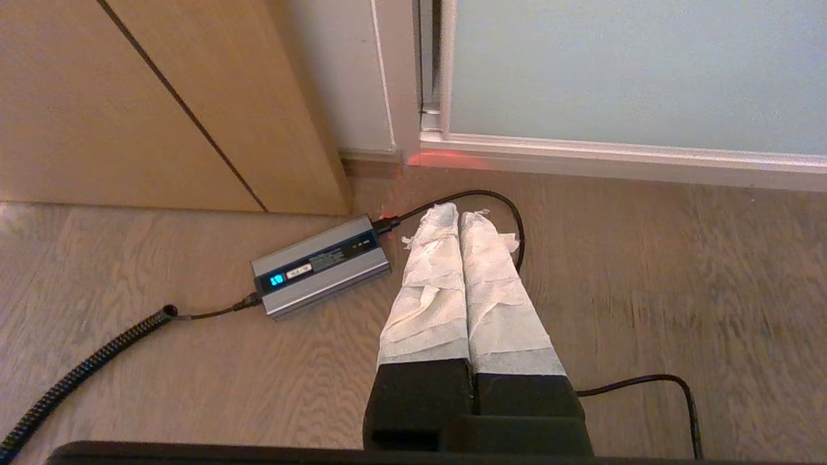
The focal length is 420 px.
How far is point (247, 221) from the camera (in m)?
0.840
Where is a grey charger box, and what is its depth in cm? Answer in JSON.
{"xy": [325, 263], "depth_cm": 74.1}
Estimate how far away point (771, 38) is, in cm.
56.6
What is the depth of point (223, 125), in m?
0.583
